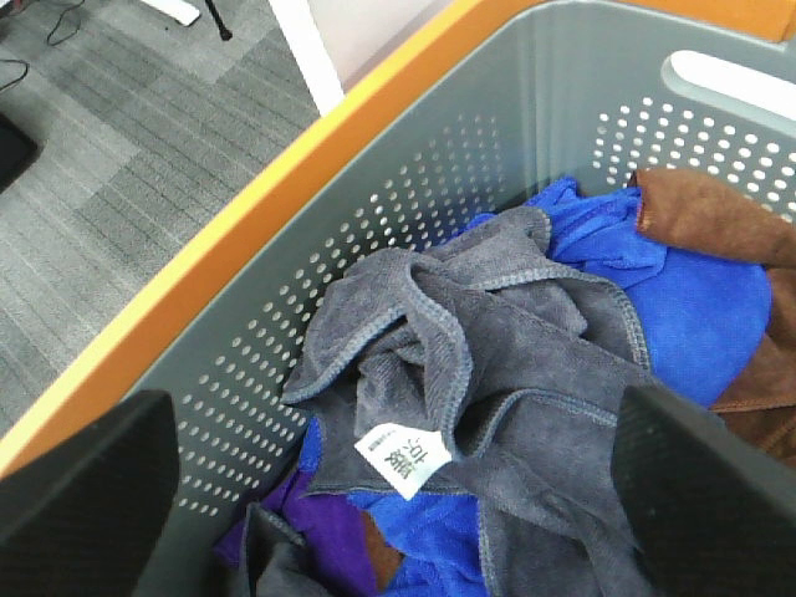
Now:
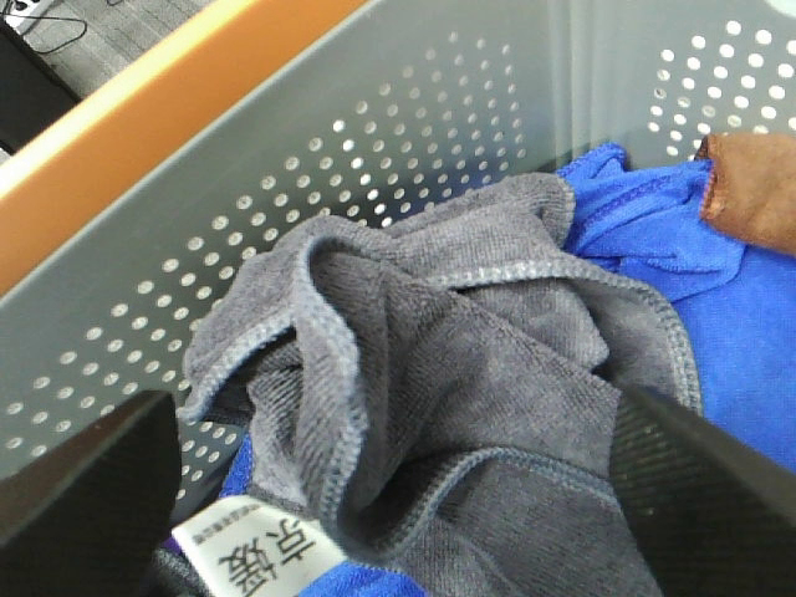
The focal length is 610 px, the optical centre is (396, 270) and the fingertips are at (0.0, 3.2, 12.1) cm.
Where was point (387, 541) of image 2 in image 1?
[468, 451]
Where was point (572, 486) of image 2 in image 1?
[574, 411]
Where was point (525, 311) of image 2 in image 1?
[532, 302]
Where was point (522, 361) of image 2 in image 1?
[538, 333]
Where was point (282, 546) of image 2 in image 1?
[412, 454]
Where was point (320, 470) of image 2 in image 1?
[442, 399]
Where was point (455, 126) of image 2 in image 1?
[459, 174]
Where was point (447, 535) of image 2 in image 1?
[496, 451]
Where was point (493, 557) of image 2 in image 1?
[527, 462]
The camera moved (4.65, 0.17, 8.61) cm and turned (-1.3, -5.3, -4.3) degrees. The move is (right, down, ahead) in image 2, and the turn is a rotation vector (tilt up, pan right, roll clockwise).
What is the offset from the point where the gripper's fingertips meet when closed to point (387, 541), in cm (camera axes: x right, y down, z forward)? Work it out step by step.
In image 1: (468, 451)
Lens distortion: small
With the camera's turn undone = (468, 451) rotated by (1.3, 5.3, 4.3) degrees = (512, 446)
Disparity in x = 512 - 387 = 125 px
Pixels from centre = 512 - 396 = 116 px
Depth = (focal length * move right - pixels from centre * move ahead) / disparity = (610 * 4.65 - 116 * 8.61) / 125 = (2836.5 - 998.76) / 125 = 1837.74 / 125 = 14.7 cm
Right of the camera = (x - centre x) * depth / focal length = (387 - 396) * 14.7 / 610 = -0.2 cm
Down from the camera = (y - centre y) * depth / focal length = (541 - 270) * 14.7 / 610 = 6.5 cm
Offset = (right, down, depth) - fingertips = (-0.2, 6.5, 14.7) - (0.0, 3.2, 12.1) = (-0.2, 3.3, 2.6) cm
If I closed now, would that point be between the fingertips? no
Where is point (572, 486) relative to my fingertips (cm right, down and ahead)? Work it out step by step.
In image 1: (574, 411)
Lens distortion: small
With the camera's turn undone = (574, 411) rotated by (1.3, 5.3, 4.3) degrees = (625, 416)
Disparity in y = 416 - 486 = -70 px
Pixels from centre = 416 - 270 = 146 px
Depth = (focal length * move down - pixels from centre * move ahead) / disparity = (610 * 0.17 - 146 * 8.61) / (-70) = (103.7 - 1257.06) / (-70) = -1153.36 / (-70) = 16.5 cm
Right of the camera = (x - centre x) * depth / focal length = (572 - 396) * 16.5 / 610 = 4.8 cm
Down from the camera = (y - centre y) * depth / focal length = (486 - 270) * 16.5 / 610 = 5.8 cm
Offset = (right, down, depth) - fingertips = (4.8, 5.8, 16.5) - (0.0, 3.2, 12.1) = (4.8, 2.6, 4.4) cm
If I closed now, would that point be between the fingertips? no
